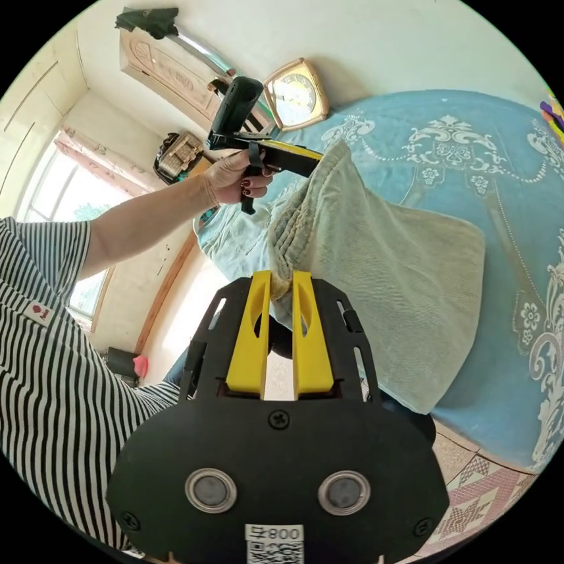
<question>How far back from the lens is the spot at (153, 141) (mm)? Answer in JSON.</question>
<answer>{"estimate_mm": 1862}</answer>
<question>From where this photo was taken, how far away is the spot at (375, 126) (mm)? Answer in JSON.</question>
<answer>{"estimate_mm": 445}</answer>
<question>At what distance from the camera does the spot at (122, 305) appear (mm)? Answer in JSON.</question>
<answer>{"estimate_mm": 2533}</answer>
